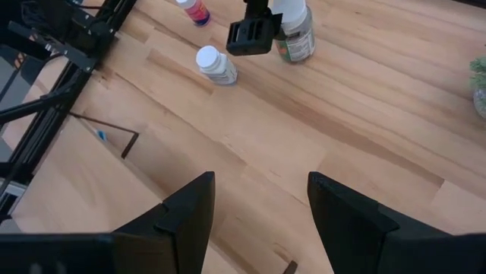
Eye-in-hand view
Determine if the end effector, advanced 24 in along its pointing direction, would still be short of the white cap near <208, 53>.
nope
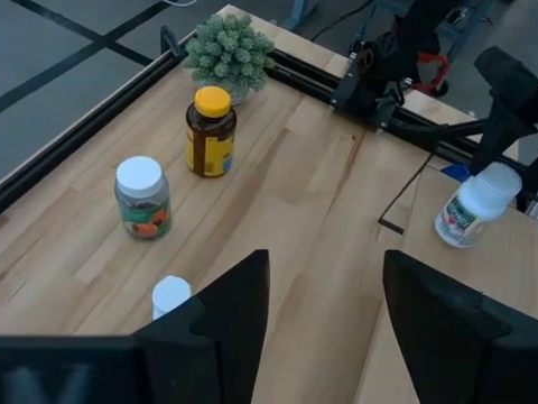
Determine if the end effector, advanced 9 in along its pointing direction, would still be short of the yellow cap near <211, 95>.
yep
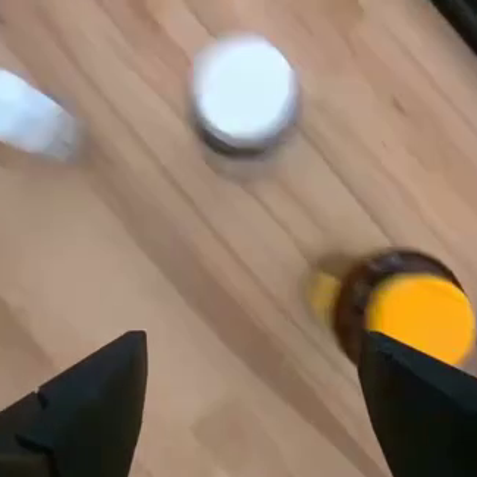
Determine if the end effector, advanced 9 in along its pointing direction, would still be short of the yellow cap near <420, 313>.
nope
